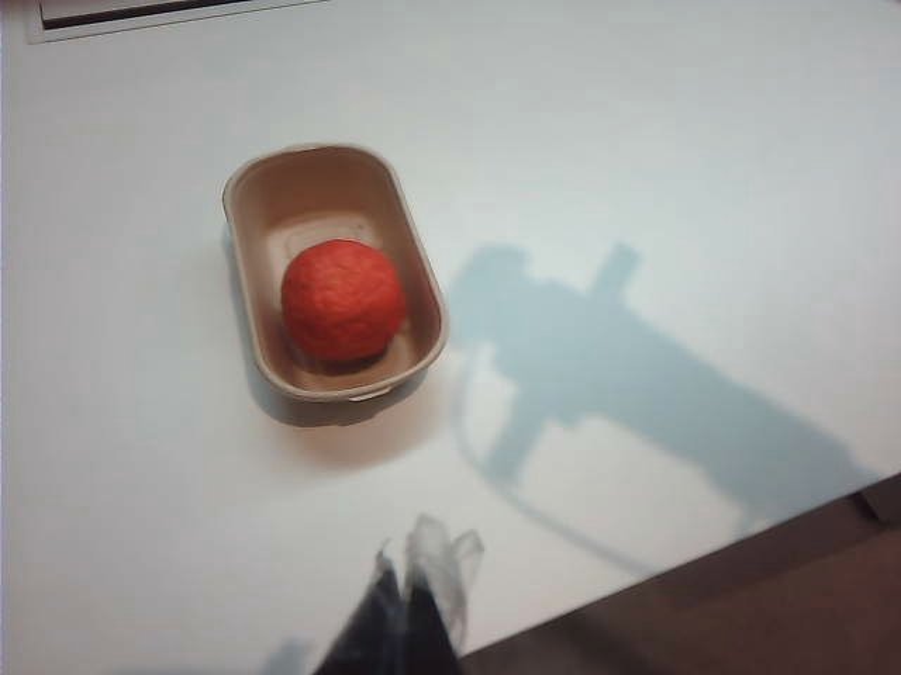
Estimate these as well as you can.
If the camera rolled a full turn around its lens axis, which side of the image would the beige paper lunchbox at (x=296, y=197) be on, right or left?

Left

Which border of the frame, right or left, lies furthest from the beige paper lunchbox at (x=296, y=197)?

Right

